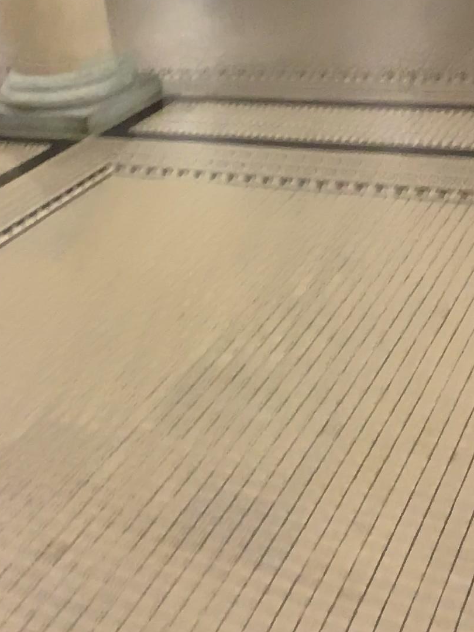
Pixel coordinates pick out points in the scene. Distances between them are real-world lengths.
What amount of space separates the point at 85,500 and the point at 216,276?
1.10m

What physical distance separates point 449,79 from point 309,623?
363 centimetres

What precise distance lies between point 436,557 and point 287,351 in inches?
33.9

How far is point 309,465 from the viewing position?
218 centimetres

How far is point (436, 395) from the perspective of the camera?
2.37m

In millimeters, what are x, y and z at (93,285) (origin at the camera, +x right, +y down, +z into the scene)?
(-478, -102, 3109)

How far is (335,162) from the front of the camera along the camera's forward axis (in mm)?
3739

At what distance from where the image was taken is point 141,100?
466cm

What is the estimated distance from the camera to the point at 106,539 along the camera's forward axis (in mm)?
2019

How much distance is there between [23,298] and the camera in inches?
122

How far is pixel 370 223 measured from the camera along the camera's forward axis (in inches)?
131

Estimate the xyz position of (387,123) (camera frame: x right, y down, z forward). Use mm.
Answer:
(687, -878, 4221)

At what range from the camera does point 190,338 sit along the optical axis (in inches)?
107

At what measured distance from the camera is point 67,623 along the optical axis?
1822 millimetres

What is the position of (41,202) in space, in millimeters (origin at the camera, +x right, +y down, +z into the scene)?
(-813, -472, 3839)
